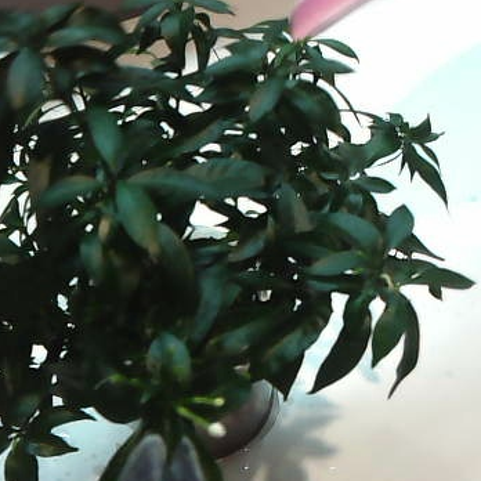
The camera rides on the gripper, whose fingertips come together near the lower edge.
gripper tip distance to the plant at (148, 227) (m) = 0.076
